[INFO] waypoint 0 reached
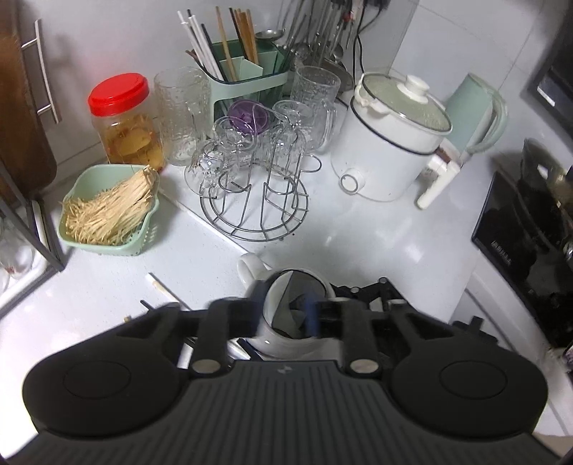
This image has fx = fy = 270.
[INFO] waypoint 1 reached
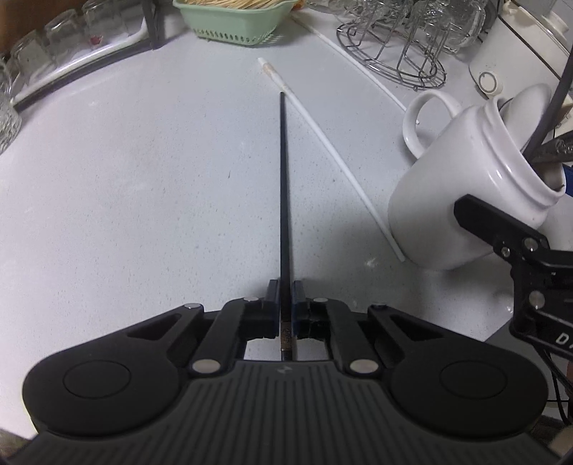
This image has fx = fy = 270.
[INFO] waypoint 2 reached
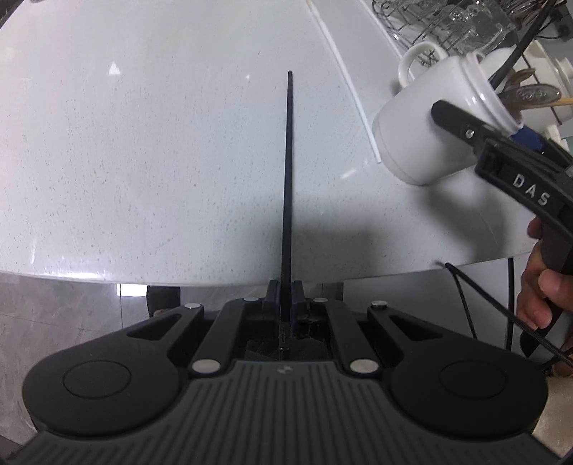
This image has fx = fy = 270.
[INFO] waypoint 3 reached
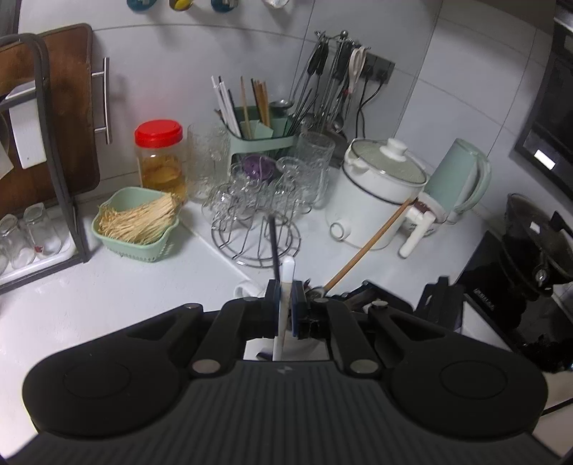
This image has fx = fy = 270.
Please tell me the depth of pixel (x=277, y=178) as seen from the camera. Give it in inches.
Depth: 18.7 inches.
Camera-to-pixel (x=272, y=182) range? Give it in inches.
Around 18.5 inches.
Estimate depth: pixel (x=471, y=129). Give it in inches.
31.0 inches, roughly.
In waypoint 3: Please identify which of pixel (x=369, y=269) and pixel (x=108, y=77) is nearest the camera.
That's pixel (x=108, y=77).
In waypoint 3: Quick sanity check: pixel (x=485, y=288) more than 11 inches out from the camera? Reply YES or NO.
YES
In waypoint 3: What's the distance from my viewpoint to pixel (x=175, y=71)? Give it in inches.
16.3 inches or so.
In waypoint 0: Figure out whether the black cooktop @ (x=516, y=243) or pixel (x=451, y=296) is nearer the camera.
Should be pixel (x=451, y=296).
